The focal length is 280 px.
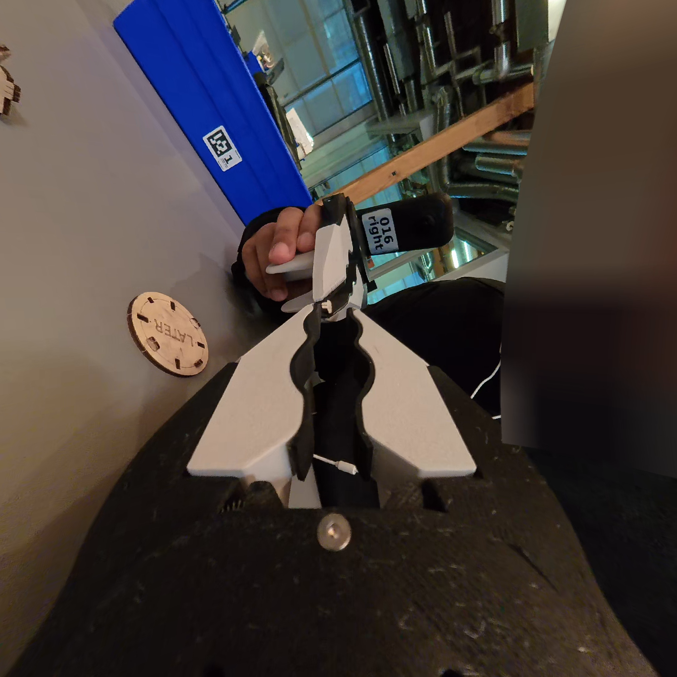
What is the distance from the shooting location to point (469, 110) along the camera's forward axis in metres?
3.257

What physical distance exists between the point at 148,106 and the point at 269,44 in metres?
6.460

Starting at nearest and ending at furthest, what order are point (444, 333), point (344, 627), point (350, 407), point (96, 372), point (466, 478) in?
point (344, 627) → point (466, 478) → point (96, 372) → point (350, 407) → point (444, 333)

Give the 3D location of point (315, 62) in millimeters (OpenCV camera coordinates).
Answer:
(-404, -4760, 4894)

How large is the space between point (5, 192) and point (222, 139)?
0.302 m

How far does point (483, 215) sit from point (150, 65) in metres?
4.065

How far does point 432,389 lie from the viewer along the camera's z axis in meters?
0.086

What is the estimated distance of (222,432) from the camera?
0.238 ft

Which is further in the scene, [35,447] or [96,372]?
[96,372]

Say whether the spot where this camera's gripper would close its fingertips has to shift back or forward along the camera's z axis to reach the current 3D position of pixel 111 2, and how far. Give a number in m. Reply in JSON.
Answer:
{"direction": "forward", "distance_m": 0.163}

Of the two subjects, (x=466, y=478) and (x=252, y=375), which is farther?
(x=252, y=375)

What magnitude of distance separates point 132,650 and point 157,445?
38 mm

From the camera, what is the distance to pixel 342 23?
463.2cm

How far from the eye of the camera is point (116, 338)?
0.130 m

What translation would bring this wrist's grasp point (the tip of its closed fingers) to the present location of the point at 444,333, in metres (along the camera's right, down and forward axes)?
(0.123, 0.009, 0.177)

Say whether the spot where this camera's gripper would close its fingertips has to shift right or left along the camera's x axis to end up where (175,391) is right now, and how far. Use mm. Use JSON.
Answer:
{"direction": "left", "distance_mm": 85}

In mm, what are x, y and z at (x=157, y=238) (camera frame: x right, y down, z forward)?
(-125, -69, 196)

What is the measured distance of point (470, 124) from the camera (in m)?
2.516

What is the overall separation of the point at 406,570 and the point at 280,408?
0.046 meters

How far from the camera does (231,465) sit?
64 mm

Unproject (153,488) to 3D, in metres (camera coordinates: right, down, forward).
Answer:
(-0.039, 0.032, 0.060)

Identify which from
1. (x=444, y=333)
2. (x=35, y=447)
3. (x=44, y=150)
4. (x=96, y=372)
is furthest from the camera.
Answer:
(x=444, y=333)

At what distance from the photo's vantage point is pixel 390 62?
162.48 inches

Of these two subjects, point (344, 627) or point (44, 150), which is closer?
point (344, 627)

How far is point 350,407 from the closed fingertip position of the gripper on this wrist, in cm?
17.2

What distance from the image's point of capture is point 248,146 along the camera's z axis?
0.355 metres

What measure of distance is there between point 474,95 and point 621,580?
4287 millimetres
